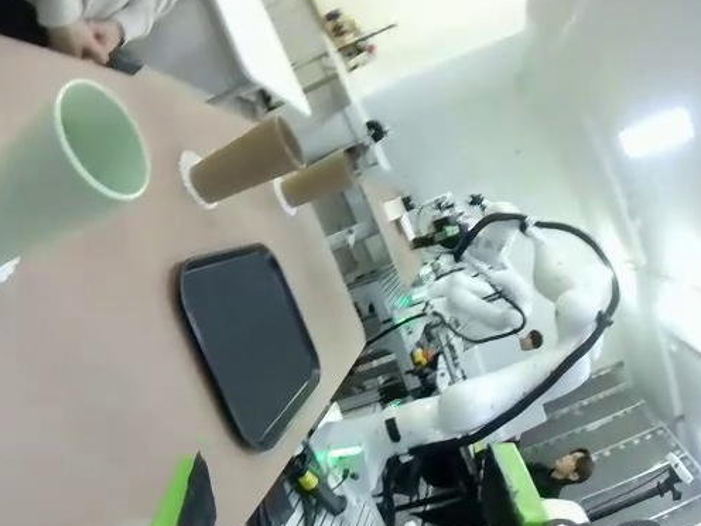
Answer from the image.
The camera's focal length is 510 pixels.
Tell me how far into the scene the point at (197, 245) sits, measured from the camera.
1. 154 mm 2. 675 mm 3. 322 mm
2
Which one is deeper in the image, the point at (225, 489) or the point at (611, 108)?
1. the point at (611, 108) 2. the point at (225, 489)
1
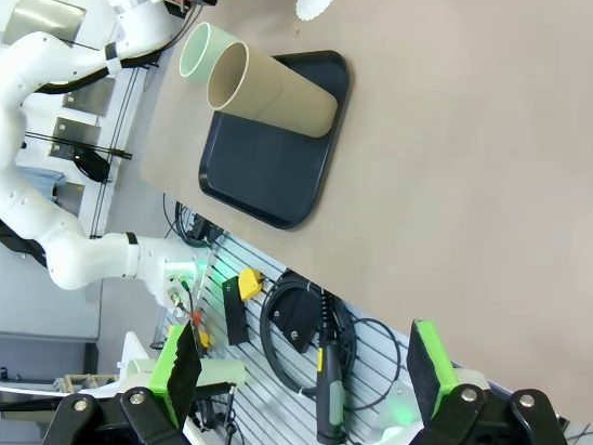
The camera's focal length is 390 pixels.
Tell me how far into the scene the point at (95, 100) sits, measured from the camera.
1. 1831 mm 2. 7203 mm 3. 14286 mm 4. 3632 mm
4
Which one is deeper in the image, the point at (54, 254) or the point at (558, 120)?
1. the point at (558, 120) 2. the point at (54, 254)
2
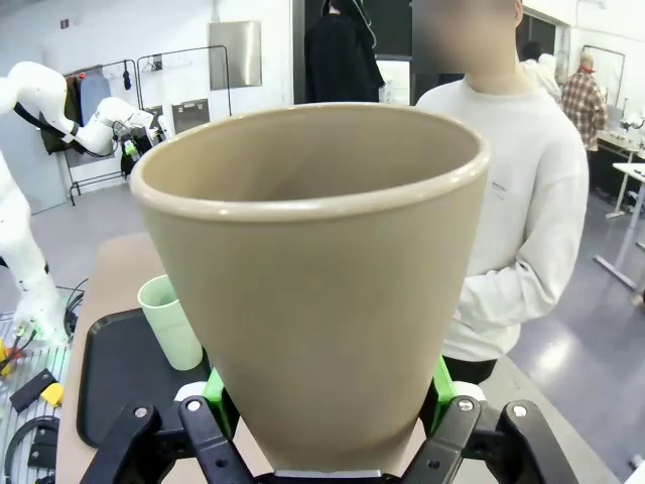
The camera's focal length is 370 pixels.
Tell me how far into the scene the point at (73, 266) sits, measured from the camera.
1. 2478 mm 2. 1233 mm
1
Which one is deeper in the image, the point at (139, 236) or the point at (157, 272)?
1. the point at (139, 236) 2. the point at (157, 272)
1
